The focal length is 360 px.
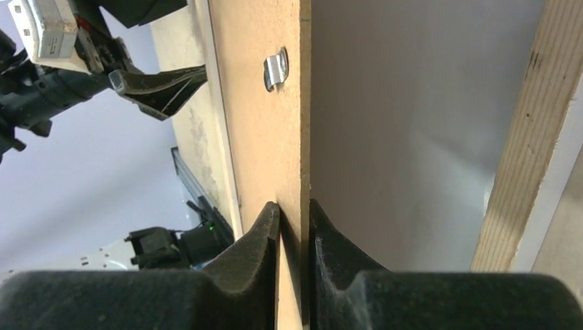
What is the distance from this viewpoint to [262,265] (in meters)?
0.08

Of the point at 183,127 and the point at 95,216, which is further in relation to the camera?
the point at 95,216

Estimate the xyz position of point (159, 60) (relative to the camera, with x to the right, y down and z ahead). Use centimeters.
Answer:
(-25.0, -19.8, 68.8)

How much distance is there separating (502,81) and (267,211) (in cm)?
10.1

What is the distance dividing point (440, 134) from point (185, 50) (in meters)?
0.43

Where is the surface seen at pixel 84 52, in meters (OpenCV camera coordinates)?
(-0.184, -0.100, 0.323)

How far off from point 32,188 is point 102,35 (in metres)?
0.52

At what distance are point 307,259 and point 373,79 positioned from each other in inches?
4.72

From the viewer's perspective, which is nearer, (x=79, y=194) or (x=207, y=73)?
(x=207, y=73)

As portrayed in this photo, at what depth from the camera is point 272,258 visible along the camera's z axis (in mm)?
96

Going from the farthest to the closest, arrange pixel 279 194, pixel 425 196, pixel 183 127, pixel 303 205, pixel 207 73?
pixel 183 127 > pixel 207 73 > pixel 425 196 > pixel 279 194 > pixel 303 205

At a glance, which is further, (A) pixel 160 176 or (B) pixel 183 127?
(A) pixel 160 176

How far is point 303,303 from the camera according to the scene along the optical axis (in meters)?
0.11

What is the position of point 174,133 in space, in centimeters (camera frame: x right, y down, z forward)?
(-26.7, -7.2, 82.7)

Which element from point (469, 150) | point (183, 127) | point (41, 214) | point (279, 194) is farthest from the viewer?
point (41, 214)

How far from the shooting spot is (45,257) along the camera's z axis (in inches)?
31.10

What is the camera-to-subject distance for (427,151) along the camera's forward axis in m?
0.18

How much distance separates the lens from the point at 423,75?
0.546ft

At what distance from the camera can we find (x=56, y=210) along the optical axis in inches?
29.98

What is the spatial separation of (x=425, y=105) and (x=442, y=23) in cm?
3.7

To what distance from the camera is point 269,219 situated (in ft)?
0.38

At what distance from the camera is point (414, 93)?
0.571 feet

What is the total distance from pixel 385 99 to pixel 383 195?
6.0cm
